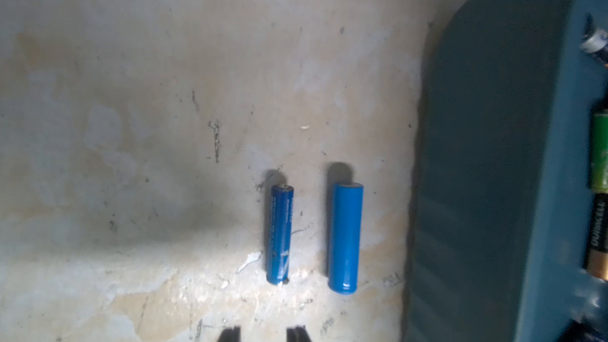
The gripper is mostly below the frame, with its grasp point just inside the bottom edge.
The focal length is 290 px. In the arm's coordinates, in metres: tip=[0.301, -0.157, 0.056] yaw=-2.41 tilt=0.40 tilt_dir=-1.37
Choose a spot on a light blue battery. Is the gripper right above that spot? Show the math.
Light blue battery: pixel (345, 237)
Going straight down, the gripper lands at: (254, 279)
Gap right in the image ≈ 0.041 m
Gap up in the image ≈ 0.021 m
Image right, in the arm's axes = (cos(yaw), sin(yaw)) = (cos(-2.41), sin(-2.41)) = (-0.744, -0.668)
Image up, in the arm's axes = (-sin(yaw), cos(yaw)) = (0.668, -0.744)
Move = gap right × image right + gap up × image up = 0.041 × (-0.744, -0.668) + 0.021 × (0.668, -0.744) = (-0.016, -0.043) m
New position = tip + move = (0.301, -0.157) + (-0.016, -0.043) = (0.285, -0.200) m
Distance to move = √((-0.016)² + (-0.043)²) = 0.046 m
Lined up (within 0.02 m)? 0.046 ≥ 0.02, so no
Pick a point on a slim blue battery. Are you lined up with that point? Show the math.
Slim blue battery: pixel (280, 233)
Going straight down, the gripper lands at: (254, 279)
Gap right in the image ≈ 0.011 m
Gap up in the image ≈ 0.024 m
Image right, in the arm's axes = (cos(yaw), sin(yaw)) = (cos(-2.41), sin(-2.41)) = (-0.744, -0.668)
Image up, in the arm's axes = (-sin(yaw), cos(yaw)) = (0.668, -0.744)
Move = gap right × image right + gap up × image up = 0.011 × (-0.744, -0.668) + 0.024 × (0.668, -0.744) = (0.008, -0.025) m
New position = tip + move = (0.301, -0.157) + (0.008, -0.025) = (0.309, -0.182) m
Distance to move = √(0.008² + (-0.025)²) = 0.026 m
Lined up (within 0.02 m)? 0.026 ≥ 0.02, so no
